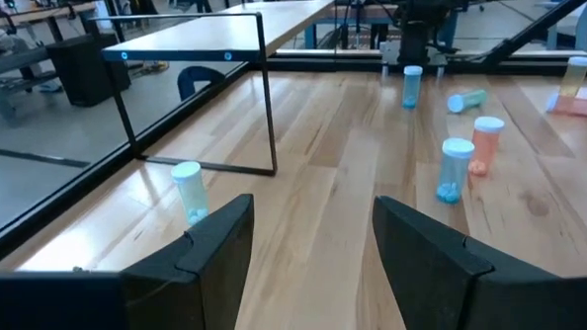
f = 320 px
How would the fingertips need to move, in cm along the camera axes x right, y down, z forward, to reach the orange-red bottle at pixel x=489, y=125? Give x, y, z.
18.8, -4.8, 20.8

